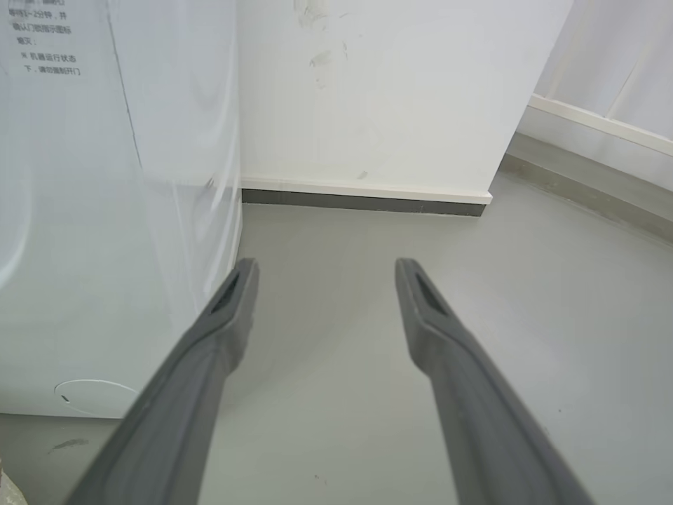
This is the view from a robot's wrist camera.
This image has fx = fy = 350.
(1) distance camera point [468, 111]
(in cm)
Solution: Roughly 83.4 cm.
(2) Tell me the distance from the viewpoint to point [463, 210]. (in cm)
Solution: Roughly 101.5 cm.
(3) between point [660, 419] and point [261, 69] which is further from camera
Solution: Point [261, 69], by depth.
